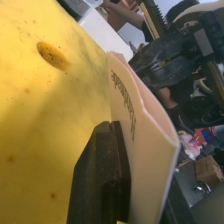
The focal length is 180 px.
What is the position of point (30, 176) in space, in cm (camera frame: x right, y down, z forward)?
(-5.2, 4.1, 11.5)

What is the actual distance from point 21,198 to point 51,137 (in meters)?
0.050

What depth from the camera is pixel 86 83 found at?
0.759ft

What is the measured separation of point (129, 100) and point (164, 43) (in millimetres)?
82

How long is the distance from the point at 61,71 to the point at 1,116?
0.099 metres

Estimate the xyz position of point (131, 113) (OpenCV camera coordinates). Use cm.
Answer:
(0.7, 0.1, 6.4)

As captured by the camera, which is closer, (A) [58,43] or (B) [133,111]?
(B) [133,111]

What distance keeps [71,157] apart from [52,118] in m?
0.037

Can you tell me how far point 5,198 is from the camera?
9.7 centimetres

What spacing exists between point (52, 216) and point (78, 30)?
279 mm

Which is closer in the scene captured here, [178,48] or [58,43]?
[178,48]

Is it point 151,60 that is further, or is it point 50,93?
point 50,93

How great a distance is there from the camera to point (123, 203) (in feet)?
0.201

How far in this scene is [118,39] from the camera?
0.580 metres

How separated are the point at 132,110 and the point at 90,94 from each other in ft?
0.542

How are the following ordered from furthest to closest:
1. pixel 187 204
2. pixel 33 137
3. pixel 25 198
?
1. pixel 33 137
2. pixel 25 198
3. pixel 187 204

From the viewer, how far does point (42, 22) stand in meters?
0.228

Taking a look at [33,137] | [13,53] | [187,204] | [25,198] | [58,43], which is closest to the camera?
[187,204]

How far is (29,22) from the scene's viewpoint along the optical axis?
0.206 m

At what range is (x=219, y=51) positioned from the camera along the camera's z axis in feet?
0.463

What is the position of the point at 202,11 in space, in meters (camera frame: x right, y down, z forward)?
(0.070, -0.078, 0.147)

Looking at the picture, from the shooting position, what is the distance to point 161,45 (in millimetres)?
128

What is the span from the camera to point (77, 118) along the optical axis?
0.182 metres
